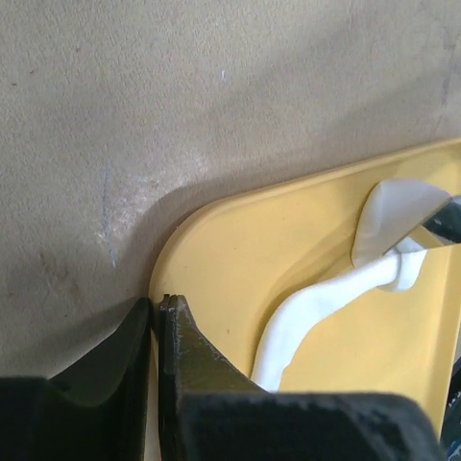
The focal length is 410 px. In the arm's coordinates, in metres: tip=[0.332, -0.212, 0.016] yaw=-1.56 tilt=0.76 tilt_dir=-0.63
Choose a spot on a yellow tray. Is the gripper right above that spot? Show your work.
Yellow tray: at (261, 244)
Where the gripper would land: (156, 296)
Gap right in the image: about 0.049 m
Gap up in the image: about 0.013 m
Image right, in the arm's axes = (cos(yaw), sin(yaw)) = (cos(-1.56), sin(-1.56)) = (0.011, -1.000)
Image up, in the arm's axes = (-sin(yaw), cos(yaw)) = (1.000, 0.011)
Move = gap right * image right + gap up * image up = 0.049 * (0.011, -1.000) + 0.013 * (1.000, 0.011) = (0.014, -0.049) m
Goal = tip + move = (0.332, -0.212) + (0.014, -0.049) = (0.346, -0.261) m
Distance to move = sqrt(0.014^2 + (-0.049)^2) = 0.051 m
Lined up (within 0.02 m)? 0.051 >= 0.02, so no
